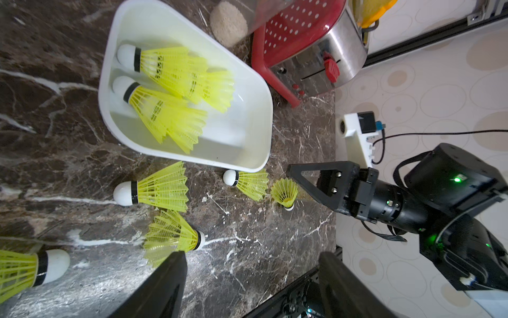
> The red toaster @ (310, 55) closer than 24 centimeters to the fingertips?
No
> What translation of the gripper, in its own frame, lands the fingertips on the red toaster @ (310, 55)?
Right 11.1 centimeters, then up 9.9 centimeters, then forward 31.5 centimeters
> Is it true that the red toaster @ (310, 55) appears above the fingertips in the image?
Yes
